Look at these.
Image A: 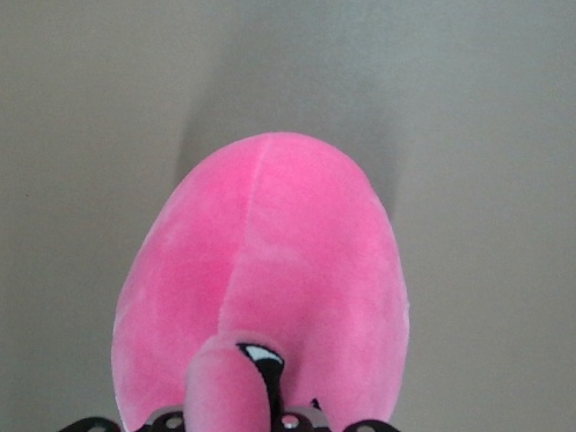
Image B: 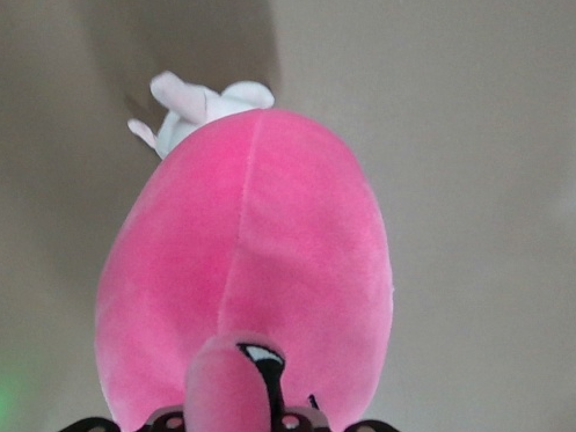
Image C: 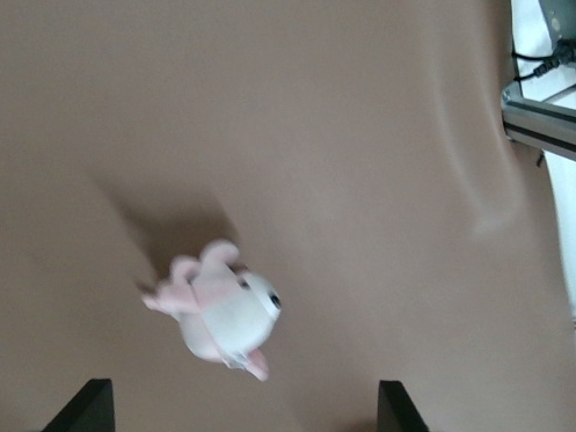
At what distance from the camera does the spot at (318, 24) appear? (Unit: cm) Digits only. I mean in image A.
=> 29.7
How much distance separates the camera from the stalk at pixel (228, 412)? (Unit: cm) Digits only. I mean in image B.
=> 10.6
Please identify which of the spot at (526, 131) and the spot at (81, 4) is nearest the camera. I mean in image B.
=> spot at (81, 4)
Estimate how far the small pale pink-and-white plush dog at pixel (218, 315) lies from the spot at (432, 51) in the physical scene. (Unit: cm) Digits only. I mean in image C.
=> 40.3
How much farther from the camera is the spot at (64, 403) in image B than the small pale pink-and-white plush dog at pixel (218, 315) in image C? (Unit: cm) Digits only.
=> 18.7
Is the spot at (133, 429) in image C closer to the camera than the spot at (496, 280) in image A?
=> no
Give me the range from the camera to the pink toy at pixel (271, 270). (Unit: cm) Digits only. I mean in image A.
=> 16.7
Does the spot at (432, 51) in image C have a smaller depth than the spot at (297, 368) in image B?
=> no
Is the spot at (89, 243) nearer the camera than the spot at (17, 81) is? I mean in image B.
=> no
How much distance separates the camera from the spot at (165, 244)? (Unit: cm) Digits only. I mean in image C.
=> 58.2
